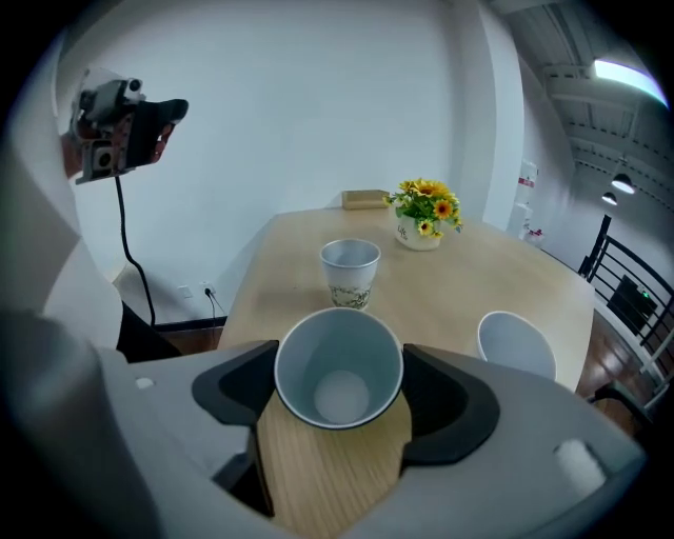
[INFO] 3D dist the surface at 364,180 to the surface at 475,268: 72.9cm.
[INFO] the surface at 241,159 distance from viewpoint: 61.4cm.
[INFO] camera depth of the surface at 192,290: 87.8cm.
